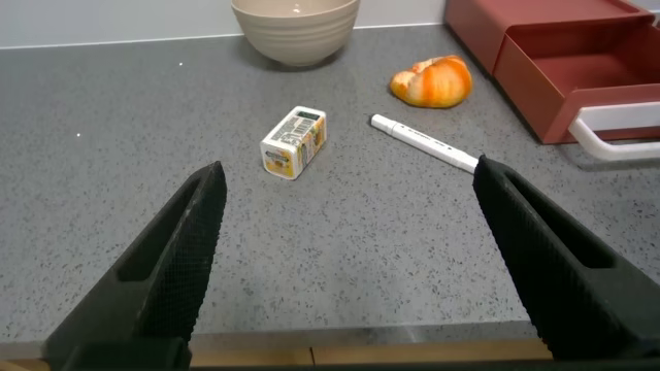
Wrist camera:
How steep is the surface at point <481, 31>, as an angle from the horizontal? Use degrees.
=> 89 deg
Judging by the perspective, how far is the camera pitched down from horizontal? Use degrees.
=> 46 deg
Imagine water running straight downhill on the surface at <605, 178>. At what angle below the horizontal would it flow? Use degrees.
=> 0 deg
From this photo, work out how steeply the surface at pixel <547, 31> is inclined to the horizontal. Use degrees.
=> 68 deg
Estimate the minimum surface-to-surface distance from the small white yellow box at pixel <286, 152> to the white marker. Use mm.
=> 59 mm
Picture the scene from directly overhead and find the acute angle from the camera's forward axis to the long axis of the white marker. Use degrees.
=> 47 deg
